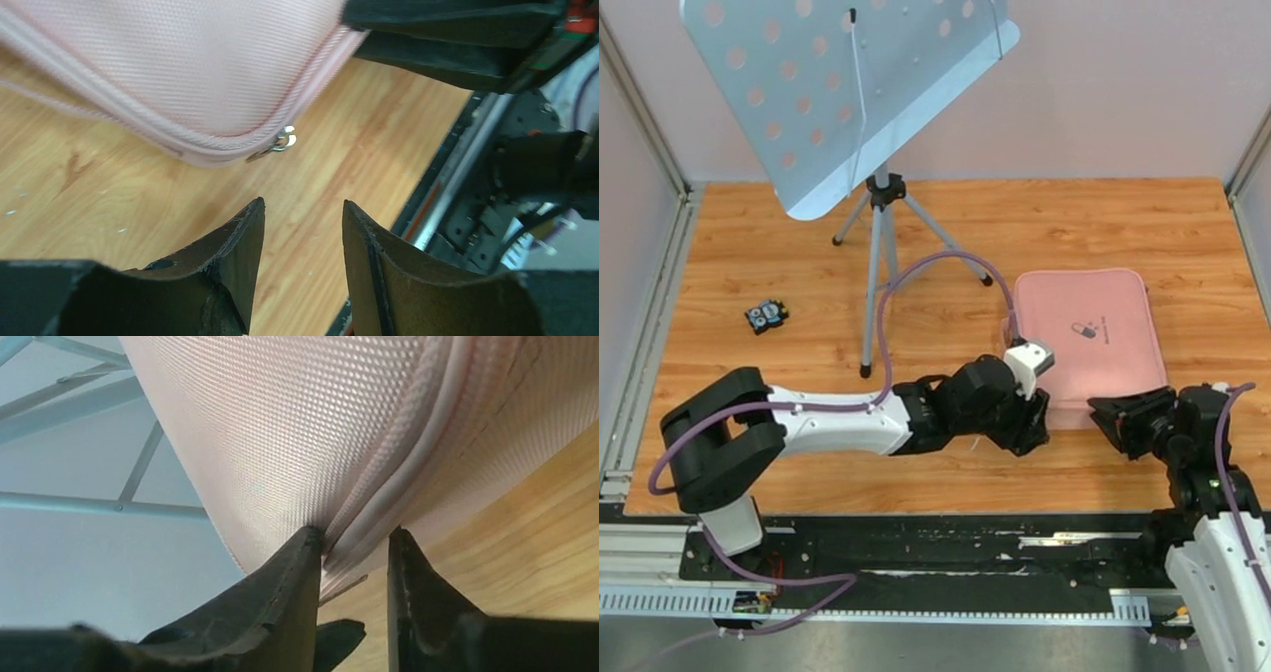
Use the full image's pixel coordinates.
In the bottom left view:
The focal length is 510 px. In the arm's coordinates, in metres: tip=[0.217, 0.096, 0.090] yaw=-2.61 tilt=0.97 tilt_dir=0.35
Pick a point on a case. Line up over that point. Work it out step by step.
Case: pixel (321, 349)
Going straight down, the gripper lands at: (533, 438)
Gap right in the image: about 0.003 m
Gap up in the image: about 0.063 m
Image right, in the arm's axes = (cos(yaw), sin(yaw)) = (cos(-2.61), sin(-2.61)) = (-0.862, -0.507)
Image up, in the arm's axes = (-sin(yaw), cos(yaw)) = (0.507, -0.862)
Move = gap right * image right + gap up * image up = 0.003 * (-0.862, -0.507) + 0.063 * (0.507, -0.862) = (0.029, -0.056) m
Target = tip + move = (0.217, 0.096) + (0.029, -0.056) = (0.246, 0.040) m
Length of the move = sqrt(0.029^2 + (-0.056)^2) = 0.063 m
Lined up before the move (within 0.02 m)? 0.063 >= 0.02, so no
